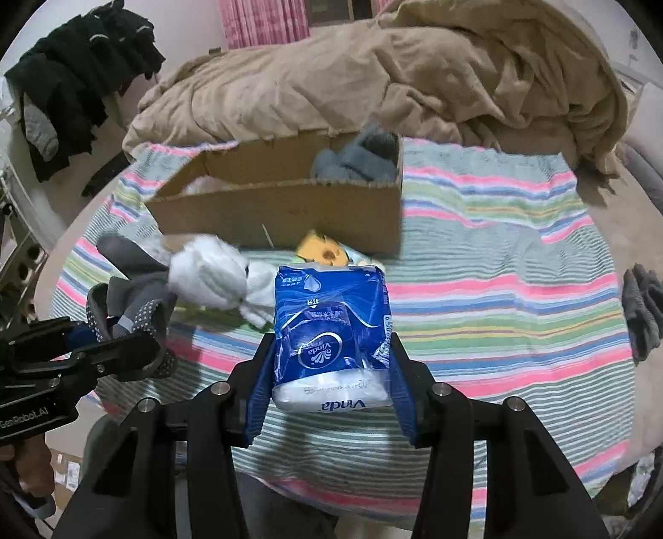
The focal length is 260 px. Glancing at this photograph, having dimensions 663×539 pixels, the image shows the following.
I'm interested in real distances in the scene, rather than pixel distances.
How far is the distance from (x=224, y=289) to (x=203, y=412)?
118 millimetres

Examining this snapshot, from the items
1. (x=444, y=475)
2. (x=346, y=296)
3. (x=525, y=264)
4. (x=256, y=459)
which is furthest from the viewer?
(x=525, y=264)

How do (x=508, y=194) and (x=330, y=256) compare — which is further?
(x=508, y=194)

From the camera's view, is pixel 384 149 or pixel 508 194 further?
pixel 508 194

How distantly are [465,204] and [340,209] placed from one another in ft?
0.604

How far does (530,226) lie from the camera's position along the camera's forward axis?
0.247 meters

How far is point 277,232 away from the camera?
0.215 m

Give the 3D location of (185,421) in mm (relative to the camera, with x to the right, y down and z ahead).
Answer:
(-44, 46, 61)

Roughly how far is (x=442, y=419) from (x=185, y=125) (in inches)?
25.68

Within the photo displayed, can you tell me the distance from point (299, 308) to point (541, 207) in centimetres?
33.9

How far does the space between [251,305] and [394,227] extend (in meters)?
0.117

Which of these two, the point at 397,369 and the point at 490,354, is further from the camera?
the point at 490,354

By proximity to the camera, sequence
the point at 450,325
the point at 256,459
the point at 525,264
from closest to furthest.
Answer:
the point at 256,459, the point at 450,325, the point at 525,264

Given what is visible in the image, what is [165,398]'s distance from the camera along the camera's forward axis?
5.99 inches

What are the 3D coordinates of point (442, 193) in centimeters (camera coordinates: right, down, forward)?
(12.9, -8.9, 27.5)

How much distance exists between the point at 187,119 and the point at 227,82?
12.3 centimetres

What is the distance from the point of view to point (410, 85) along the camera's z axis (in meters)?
0.314

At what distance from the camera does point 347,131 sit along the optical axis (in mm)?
250

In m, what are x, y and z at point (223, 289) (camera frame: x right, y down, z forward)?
(-0.074, 0.013, 0.169)

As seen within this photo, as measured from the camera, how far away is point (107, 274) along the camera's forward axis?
0.899ft

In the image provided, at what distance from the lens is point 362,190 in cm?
16.9

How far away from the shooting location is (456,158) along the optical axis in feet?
0.994

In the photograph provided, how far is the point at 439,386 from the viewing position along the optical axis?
7.5 cm
